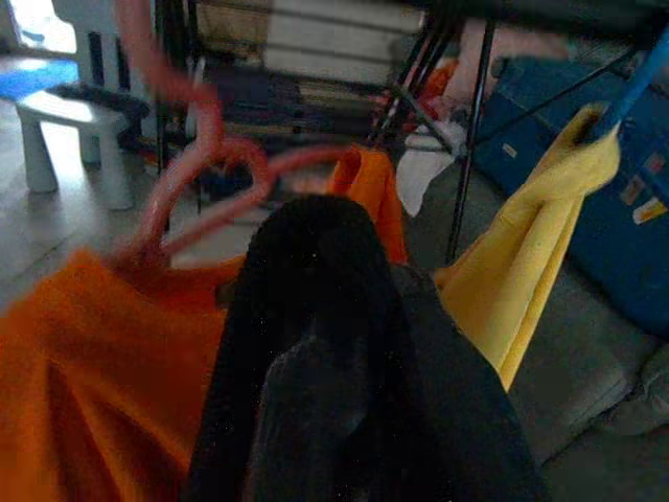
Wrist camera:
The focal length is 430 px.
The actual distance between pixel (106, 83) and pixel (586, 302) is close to 1.26 metres.
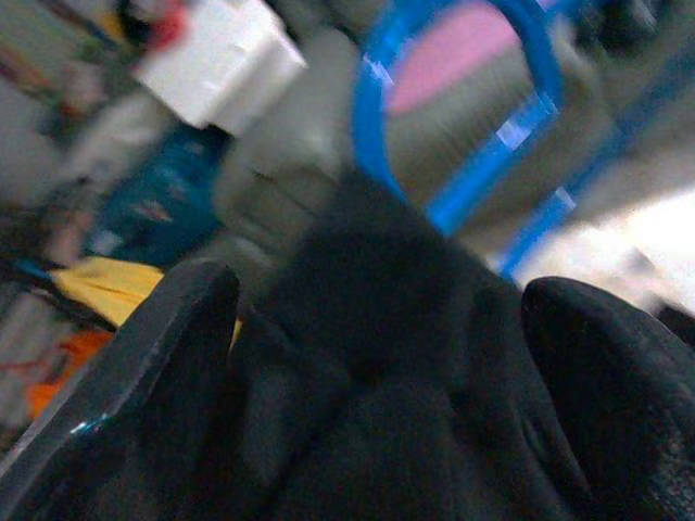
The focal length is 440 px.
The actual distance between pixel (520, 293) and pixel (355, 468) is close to 0.06 metres.
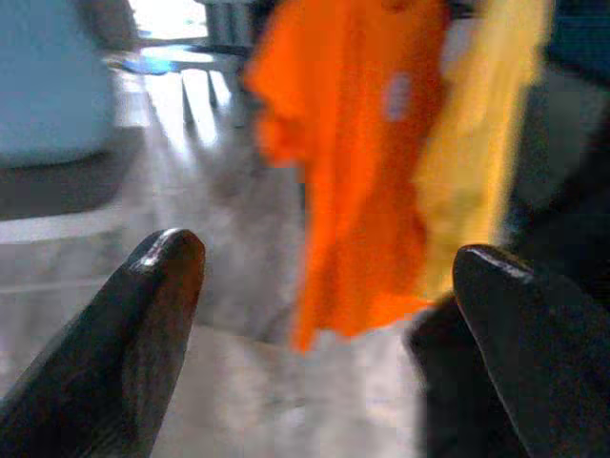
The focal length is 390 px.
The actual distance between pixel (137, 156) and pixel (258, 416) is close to 0.55 metres.
